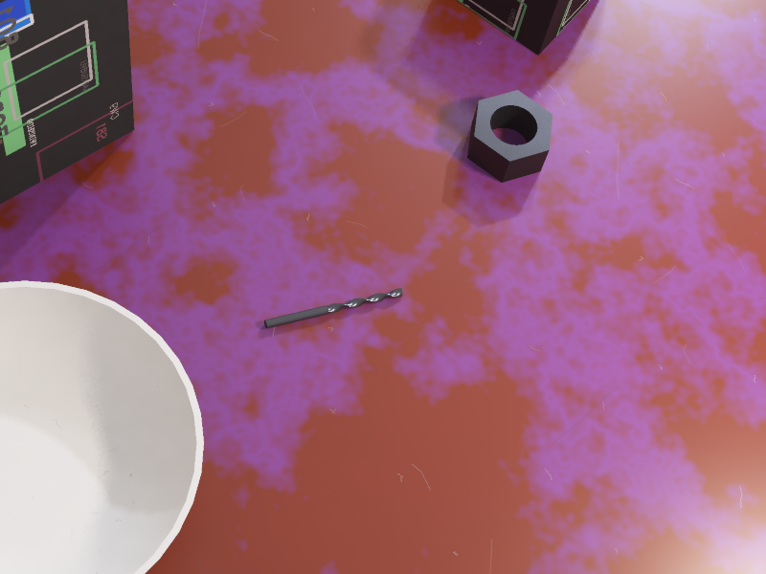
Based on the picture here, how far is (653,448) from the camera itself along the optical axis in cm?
66.4

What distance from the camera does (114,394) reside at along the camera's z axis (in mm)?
634

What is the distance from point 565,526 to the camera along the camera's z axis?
2.100 ft

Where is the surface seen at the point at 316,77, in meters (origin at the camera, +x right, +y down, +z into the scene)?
(-0.035, -0.109, 0.740)

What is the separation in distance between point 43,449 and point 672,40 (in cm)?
40.4

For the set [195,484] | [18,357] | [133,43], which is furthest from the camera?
[133,43]

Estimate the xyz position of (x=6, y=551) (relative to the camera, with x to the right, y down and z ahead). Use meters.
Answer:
(-0.159, 0.112, 0.600)

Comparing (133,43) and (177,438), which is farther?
(133,43)

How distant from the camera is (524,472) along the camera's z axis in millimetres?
650

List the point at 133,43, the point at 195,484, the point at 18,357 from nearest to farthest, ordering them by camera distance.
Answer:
the point at 195,484 → the point at 18,357 → the point at 133,43

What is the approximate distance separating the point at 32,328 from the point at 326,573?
0.171 metres

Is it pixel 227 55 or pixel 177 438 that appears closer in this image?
pixel 177 438

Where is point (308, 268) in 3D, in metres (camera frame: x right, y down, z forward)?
(-0.036, -0.009, 0.686)

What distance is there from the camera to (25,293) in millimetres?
626

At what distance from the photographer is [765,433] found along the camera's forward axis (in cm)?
67.5

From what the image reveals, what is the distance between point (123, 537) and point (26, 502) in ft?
0.153

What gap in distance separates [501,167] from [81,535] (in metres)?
0.273

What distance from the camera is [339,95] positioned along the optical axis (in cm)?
73.6

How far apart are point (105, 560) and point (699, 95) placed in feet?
1.308

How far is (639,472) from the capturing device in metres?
0.657

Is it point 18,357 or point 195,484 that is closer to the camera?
point 195,484

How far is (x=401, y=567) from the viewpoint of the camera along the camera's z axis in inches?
24.48
